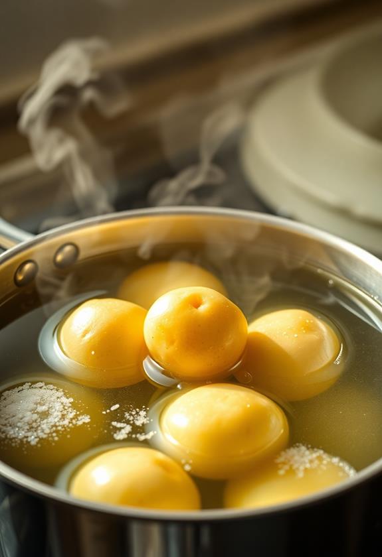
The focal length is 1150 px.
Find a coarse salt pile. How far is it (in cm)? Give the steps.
Pixel: (308, 461)
Edge pixels: (276, 458), (353, 468)
Span in pixels = √((353 - 276)² + (468 - 458)²) = 78 px
Physical span ≈ 3.7 cm
Depth = focal length × physical span / span in pixels = 1150 × 3.7 / 78 = 54.6 cm
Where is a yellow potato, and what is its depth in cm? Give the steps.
Pixel: (221, 430)
Edge pixels: (152, 437), (287, 427)
Span in pixels = √((287 - 152)² + (437 - 427)²) = 135 px
Physical span ≈ 6.4 cm
Depth = focal length × physical span / span in pixels = 1150 × 6.4 / 135 = 54.5 cm
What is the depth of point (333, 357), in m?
0.60
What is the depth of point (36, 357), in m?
0.61
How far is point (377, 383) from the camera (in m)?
0.59
